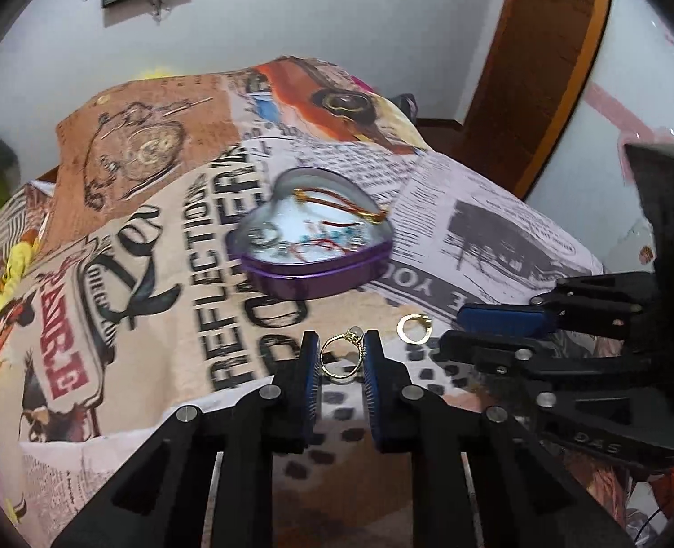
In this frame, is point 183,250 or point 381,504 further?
point 183,250

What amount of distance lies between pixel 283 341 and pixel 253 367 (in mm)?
24

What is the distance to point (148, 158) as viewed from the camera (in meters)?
0.355

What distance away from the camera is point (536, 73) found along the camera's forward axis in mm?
1034

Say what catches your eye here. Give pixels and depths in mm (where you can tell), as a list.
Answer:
- purple heart-shaped tin [315, 278]: 161 mm
- gold ring [342, 356]
- wooden door [535, 71]: 1030 mm

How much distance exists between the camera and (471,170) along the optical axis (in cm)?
29.5

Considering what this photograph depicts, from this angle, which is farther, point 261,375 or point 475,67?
point 475,67

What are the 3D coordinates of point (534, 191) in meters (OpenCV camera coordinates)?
(0.875, -0.365, 0.958)

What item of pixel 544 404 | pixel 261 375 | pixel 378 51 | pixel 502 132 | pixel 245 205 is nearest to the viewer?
pixel 544 404

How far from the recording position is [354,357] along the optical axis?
149 mm

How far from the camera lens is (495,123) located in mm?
1510

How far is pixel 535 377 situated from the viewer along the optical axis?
8.7 centimetres

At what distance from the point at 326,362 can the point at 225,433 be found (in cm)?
8.6

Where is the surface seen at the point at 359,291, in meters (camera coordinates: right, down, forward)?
(0.015, 0.012, 0.179)

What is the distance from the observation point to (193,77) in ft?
1.689

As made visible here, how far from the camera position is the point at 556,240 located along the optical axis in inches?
8.77

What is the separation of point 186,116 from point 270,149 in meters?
0.229

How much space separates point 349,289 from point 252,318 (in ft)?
0.211
